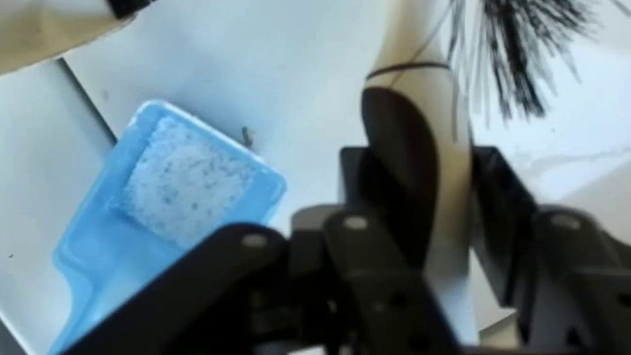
So is the blue scoop at (185, 182) further from the camera than 14 centimeters, would you say? Reply YES or NO.
YES.
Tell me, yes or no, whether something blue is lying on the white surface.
Yes, something blue is there.
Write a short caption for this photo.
Gripper holding a brush near a blue dustpan
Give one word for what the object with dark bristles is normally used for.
Sweeping
